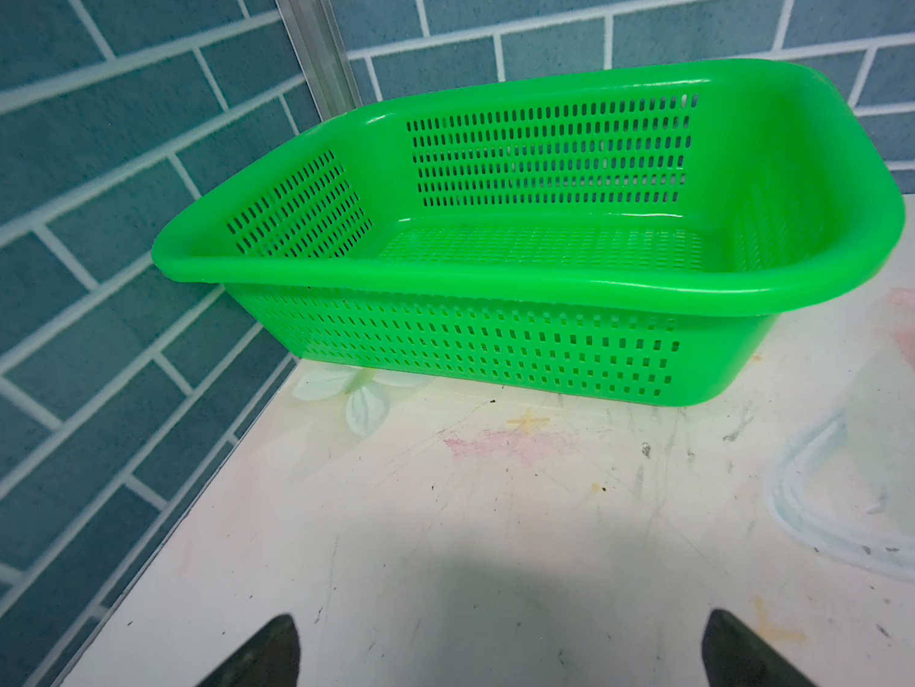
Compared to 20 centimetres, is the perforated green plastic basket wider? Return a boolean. True
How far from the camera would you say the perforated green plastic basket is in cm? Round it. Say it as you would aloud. Sixteen centimetres
